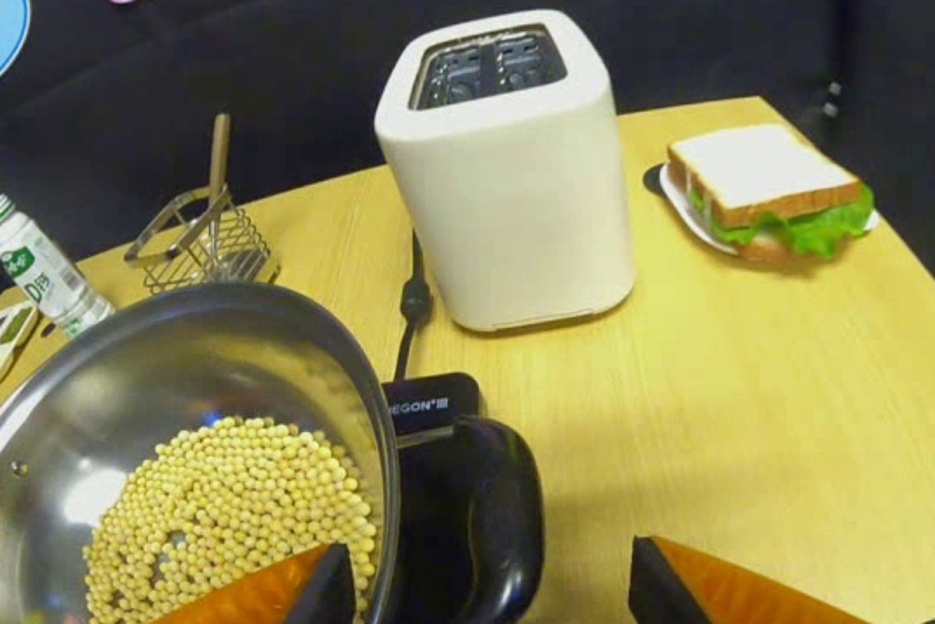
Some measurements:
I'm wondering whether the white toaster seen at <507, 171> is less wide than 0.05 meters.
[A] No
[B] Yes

[A] No

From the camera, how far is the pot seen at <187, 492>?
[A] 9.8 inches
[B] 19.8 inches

[A] 9.8 inches

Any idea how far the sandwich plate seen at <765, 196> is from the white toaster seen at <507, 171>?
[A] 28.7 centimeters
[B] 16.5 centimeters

[B] 16.5 centimeters

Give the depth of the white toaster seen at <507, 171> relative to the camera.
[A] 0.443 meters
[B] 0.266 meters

[B] 0.266 meters

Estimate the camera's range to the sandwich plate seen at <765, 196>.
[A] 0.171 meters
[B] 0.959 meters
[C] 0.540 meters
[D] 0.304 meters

[D] 0.304 meters

